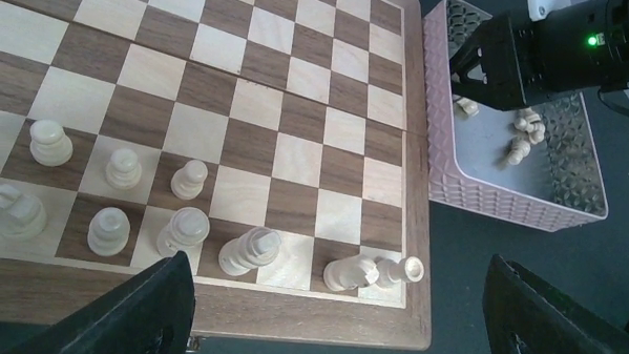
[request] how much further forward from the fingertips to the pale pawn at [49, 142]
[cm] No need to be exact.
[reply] 8
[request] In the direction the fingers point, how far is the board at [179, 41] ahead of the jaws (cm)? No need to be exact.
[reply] 17
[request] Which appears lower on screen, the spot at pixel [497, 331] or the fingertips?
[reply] the spot at pixel [497, 331]
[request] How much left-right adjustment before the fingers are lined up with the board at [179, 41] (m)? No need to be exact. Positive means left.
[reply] 0.10
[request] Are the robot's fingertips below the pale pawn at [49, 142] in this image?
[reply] yes
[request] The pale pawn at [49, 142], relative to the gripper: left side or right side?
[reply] left
